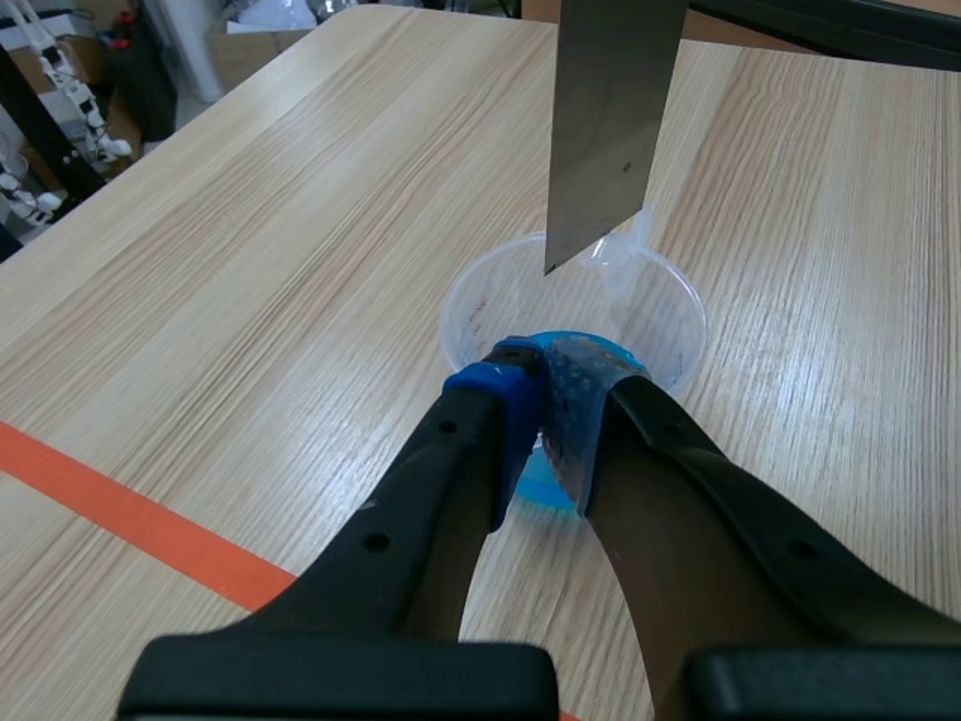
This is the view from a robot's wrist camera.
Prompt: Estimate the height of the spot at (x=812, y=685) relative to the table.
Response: Its height is 19.6 cm.

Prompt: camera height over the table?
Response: The camera is at 24.4 cm.

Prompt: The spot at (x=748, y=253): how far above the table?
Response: Its height is 0.0 cm.

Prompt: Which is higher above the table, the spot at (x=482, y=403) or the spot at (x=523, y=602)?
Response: The spot at (x=482, y=403) is higher.

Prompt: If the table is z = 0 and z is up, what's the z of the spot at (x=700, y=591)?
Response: Its height is 16.8 cm.

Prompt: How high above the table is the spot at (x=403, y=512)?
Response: It's 18.0 cm up.

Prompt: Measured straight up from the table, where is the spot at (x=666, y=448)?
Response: It's 17.2 cm up.

